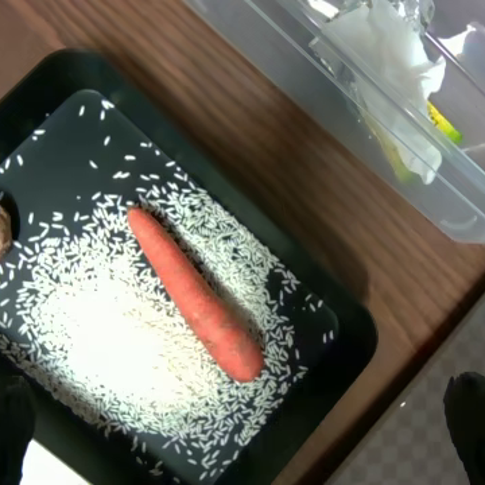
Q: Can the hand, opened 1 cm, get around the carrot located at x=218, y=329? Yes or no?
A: no
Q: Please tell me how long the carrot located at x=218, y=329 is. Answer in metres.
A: about 0.136 m
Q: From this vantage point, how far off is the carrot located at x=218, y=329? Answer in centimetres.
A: about 27.7 cm
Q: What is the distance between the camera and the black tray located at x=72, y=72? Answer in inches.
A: about 10.6 in
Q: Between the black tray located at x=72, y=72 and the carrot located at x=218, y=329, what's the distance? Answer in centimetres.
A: about 18.5 cm
